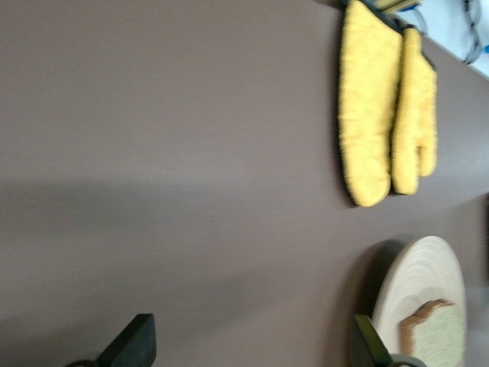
Query: How far should you strafe to line up with the plate at (406,291)?
Result: right by 7.0 inches
Query: Measure the gap from the fingertips to the yellow mitts at (383,103).
Result: 13.5 inches
Query: By how much should the gripper move forward to bring its tips level with the plate at (406,291)?
Result: 9.7 inches
